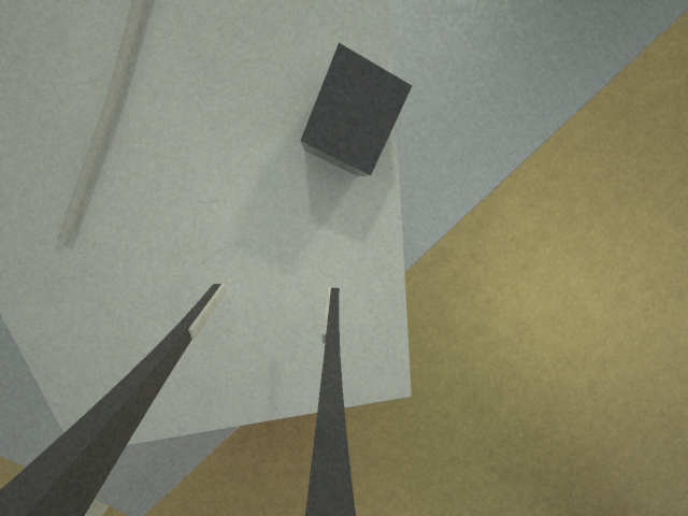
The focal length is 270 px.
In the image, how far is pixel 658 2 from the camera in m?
0.20

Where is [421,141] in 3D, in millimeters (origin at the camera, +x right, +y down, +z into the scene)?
(61, -91, 213)

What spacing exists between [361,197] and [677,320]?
1606 millimetres

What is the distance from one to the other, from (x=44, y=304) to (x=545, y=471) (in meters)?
1.83

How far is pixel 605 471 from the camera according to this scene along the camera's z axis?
4.267ft

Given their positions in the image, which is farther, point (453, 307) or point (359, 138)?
point (453, 307)

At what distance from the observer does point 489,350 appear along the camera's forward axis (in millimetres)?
1041

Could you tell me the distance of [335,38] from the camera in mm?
186

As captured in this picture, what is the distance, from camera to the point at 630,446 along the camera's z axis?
4.163ft

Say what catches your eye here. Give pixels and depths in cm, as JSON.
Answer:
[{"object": "block", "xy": [354, 113], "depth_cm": 15.2}]

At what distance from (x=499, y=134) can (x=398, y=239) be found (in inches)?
4.48

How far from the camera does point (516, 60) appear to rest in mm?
204

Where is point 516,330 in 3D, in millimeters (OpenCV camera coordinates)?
(649, 273, 1027)

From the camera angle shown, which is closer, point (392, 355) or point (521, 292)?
point (392, 355)

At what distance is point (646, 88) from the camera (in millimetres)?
827

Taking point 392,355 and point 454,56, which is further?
point 392,355

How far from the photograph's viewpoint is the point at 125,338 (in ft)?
0.76

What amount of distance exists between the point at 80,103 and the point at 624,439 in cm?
203.4
